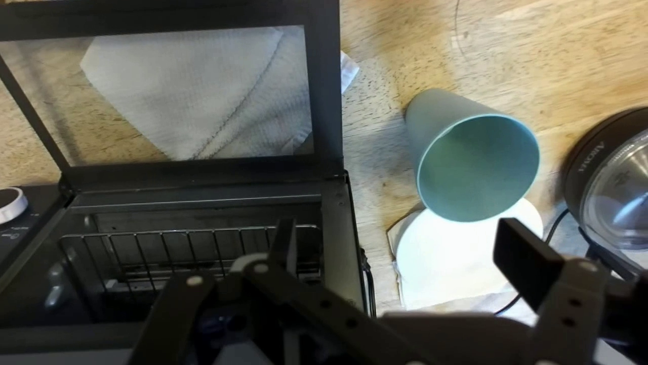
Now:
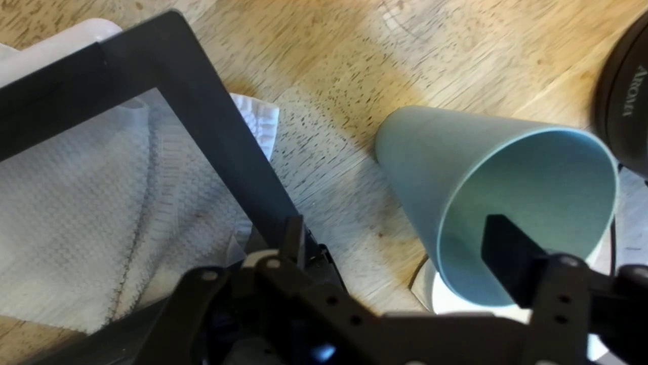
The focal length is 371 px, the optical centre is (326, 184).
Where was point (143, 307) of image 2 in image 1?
[216, 159]
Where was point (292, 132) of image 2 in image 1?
[359, 87]
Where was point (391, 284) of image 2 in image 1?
[375, 223]
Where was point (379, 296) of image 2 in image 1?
[364, 228]
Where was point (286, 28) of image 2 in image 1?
[387, 19]
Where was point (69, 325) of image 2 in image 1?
[166, 149]
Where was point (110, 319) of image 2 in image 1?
[194, 157]
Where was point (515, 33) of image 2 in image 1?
[532, 85]
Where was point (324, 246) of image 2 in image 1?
[346, 172]
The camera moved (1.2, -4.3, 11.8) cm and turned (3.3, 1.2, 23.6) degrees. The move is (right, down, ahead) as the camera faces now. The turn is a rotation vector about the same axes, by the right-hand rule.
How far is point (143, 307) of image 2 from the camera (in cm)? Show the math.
In image 1: (216, 159)
Lens distortion: small
Corrected for the turn = (216, 159) rotated by (-3.3, -1.2, -23.6) degrees = (211, 228)
Shift in y = 228 - 307 = -79 px
Pixels from centre = 228 - 184 = 44 px
Depth = (focal length × move down - pixels from centre × move ahead) / shift = (371 × (-4.3) - 44 × 11.8) / (-79) = (-1595.3 - 519.2) / (-79) = -2114.5 / (-79) = 26.8 cm
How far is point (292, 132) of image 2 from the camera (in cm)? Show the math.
In image 1: (359, 87)
Lens distortion: small
Corrected for the turn = (359, 87) rotated by (-3.3, -1.2, -23.6) degrees = (314, 106)
Shift in y = 106 - 132 = -26 px
Pixels from centre = 106 - 184 = -78 px
Depth = (focal length × move down - pixels from centre × move ahead) / shift = (371 × (-4.3) - (-78) × 11.8) / (-26) = (-1595.3 - (-920.4)) / (-26) = -674.9 / (-26) = 26.0 cm
